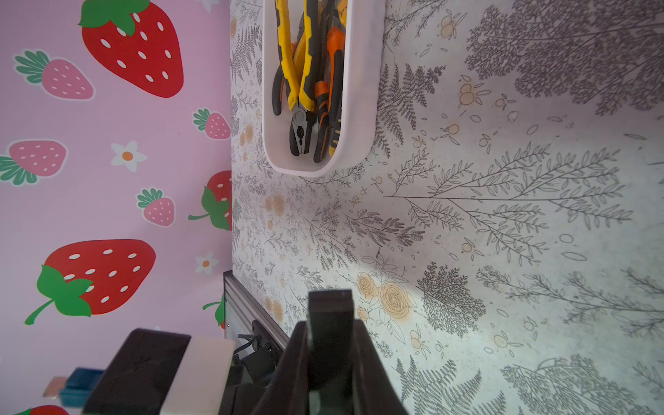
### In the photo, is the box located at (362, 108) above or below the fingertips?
The box located at (362, 108) appears above the fingertips in the photo.

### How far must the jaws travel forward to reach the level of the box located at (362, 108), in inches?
7 in forward.

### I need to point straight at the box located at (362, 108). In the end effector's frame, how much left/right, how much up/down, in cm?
Shift 3 cm right and 6 cm up.

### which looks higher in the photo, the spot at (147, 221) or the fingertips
The spot at (147, 221) is higher in the photo.

